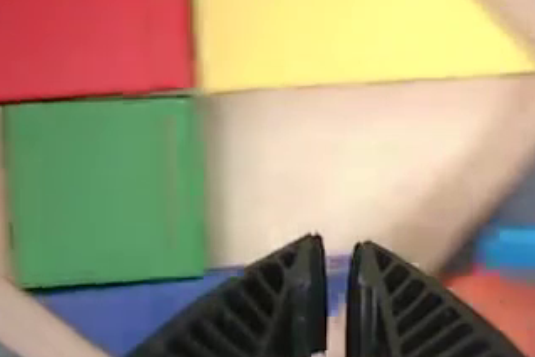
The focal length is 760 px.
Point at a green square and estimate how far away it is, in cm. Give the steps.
Location: (105, 174)
Edge pixels: (11, 197), (202, 184)
Apparent span = √((202 - 11)² + (197 - 184)²) = 191 px
Physical span ≈ 3.6 cm
Distance = focal length · physical span / apparent span = 760 · 3.6 / 191 = 14.3 cm
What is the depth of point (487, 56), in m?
0.16
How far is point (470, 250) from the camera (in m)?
0.17
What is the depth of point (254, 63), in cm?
14.9
